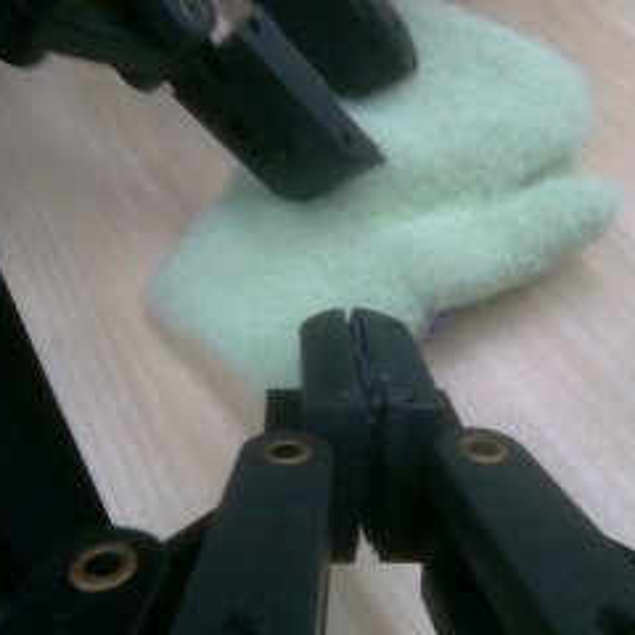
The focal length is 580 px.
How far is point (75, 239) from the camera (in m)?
0.16
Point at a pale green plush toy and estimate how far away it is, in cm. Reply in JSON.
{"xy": [461, 218], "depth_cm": 13.0}
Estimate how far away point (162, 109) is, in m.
0.18
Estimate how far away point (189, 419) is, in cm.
13.3
